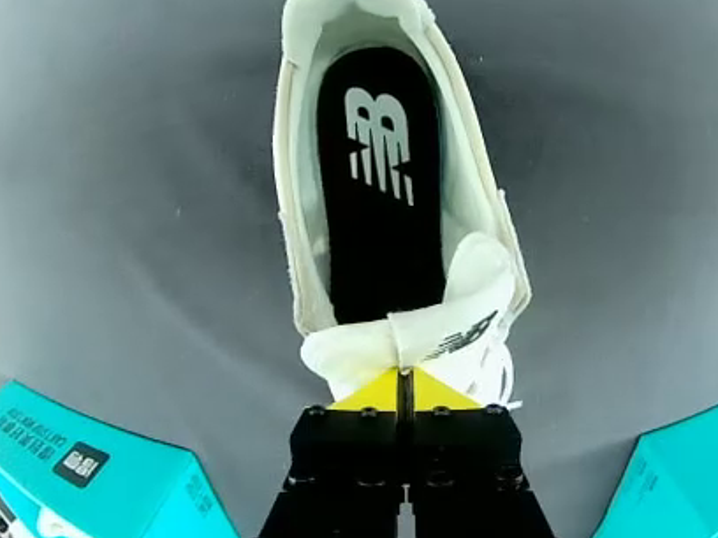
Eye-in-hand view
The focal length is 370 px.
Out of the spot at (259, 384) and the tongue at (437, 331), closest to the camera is the tongue at (437, 331).
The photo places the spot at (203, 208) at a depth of 23.1 centimetres.
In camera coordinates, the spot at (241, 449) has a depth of 28.7 centimetres.
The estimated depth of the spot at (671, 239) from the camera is 19.7 centimetres.
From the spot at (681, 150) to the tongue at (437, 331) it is 23.6 centimetres.
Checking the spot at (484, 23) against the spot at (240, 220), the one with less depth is the spot at (484, 23).
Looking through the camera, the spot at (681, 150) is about 17.9 centimetres away.
